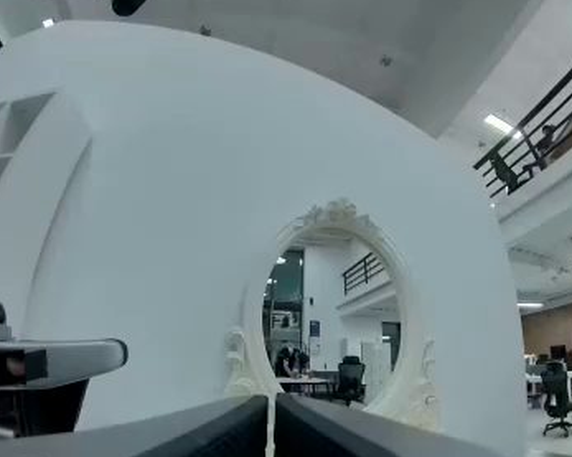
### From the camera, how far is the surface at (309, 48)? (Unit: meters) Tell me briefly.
Somewhere near 3.784 meters.

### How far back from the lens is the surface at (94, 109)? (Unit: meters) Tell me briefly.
Roughly 0.931 meters.

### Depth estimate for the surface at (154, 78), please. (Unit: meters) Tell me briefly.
Looks like 1.081 meters.

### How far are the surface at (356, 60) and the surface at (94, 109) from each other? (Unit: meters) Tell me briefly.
Roughly 4.231 meters.

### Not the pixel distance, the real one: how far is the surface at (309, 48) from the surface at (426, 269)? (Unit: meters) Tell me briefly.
It's about 4.310 meters.

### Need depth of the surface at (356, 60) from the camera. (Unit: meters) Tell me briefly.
Depth: 3.864 meters.

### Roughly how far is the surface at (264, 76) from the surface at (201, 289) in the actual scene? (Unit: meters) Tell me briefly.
About 1.099 meters.

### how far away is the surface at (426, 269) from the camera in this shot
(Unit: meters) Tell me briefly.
About 0.789 meters from the camera.

